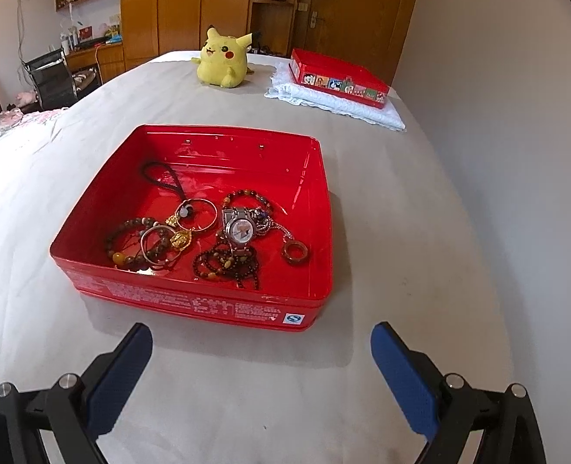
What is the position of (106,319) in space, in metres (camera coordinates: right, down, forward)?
(-0.169, 0.081, 0.201)

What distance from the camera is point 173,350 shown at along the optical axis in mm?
199

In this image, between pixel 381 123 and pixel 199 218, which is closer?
pixel 199 218

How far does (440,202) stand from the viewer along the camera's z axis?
1.384ft

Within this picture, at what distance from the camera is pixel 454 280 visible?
1.006 ft

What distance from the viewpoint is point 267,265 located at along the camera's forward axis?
10.77 inches

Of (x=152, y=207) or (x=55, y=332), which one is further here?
(x=152, y=207)

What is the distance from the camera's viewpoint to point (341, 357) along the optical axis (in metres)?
0.221

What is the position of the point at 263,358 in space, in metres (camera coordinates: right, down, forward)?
(-0.018, 0.108, 0.210)

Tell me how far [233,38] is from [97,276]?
24.42 inches

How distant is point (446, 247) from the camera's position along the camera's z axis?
0.345m

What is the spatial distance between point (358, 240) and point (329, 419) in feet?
0.675

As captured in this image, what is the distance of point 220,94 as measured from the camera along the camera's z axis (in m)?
0.556

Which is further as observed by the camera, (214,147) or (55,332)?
(214,147)

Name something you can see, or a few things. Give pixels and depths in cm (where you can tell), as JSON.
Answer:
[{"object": "brown ring", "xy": [296, 253]}, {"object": "closed red decorated box", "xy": [336, 78], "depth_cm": 57.7}, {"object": "yellow plush toy", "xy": [224, 63], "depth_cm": 52.8}, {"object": "white lace cloth", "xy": [347, 106]}, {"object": "open red tin", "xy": [191, 141], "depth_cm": 33.3}, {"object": "silver watch", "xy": [239, 230], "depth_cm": 25.5}]

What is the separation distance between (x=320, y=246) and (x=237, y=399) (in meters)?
0.156

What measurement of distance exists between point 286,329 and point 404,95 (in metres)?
2.378

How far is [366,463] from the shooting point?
0.156 m
